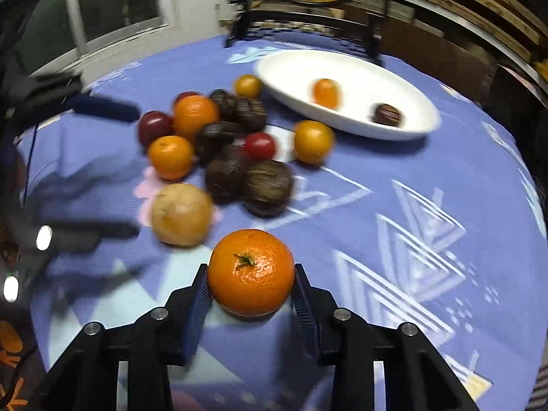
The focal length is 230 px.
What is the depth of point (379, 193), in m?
0.178
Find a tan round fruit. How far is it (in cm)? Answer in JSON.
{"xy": [181, 214], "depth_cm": 13.4}
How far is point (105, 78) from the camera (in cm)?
37.4
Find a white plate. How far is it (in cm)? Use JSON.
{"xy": [288, 66], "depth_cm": 31.3}
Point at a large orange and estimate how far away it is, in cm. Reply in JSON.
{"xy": [250, 271], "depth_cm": 10.1}
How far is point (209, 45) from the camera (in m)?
0.483
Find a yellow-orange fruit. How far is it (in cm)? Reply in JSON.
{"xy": [313, 141], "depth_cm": 17.8}
